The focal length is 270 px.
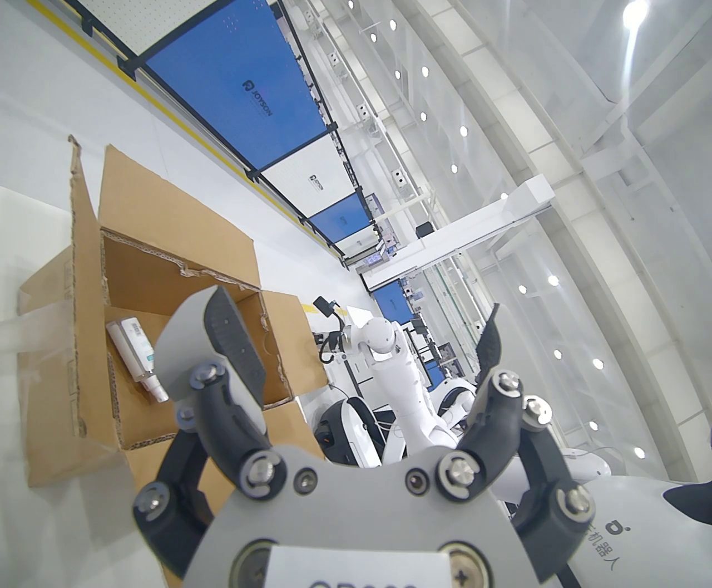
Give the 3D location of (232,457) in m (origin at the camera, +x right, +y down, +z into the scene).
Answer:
(-0.033, 0.042, 0.066)

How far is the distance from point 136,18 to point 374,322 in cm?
240.3

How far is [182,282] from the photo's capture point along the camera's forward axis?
410 mm

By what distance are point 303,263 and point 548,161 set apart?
469.9cm

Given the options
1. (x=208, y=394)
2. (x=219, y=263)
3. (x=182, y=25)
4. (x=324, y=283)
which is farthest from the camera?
(x=324, y=283)

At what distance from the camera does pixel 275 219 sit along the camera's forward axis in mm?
3160

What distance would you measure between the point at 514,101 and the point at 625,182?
244.8cm

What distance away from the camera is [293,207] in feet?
12.502

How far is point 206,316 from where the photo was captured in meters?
0.089

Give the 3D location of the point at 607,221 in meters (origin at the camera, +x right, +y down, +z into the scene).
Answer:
(4.254, -1.267, 4.386)

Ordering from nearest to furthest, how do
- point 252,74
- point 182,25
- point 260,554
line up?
1. point 260,554
2. point 182,25
3. point 252,74

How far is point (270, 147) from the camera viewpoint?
276.2cm

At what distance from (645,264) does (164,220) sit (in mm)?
6328

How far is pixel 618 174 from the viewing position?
156.73 inches

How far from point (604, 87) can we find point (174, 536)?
578.6 centimetres

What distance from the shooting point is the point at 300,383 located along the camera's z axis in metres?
0.526

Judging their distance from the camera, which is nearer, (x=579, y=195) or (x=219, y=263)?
(x=219, y=263)

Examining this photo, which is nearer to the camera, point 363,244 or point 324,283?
point 324,283

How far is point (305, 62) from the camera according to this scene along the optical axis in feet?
7.043

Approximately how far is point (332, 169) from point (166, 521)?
3787mm

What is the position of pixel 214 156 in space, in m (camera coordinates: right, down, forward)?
(-1.349, -1.257, 2.354)

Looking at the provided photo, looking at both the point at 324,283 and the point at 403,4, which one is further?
the point at 403,4

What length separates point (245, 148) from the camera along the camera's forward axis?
2.643 metres
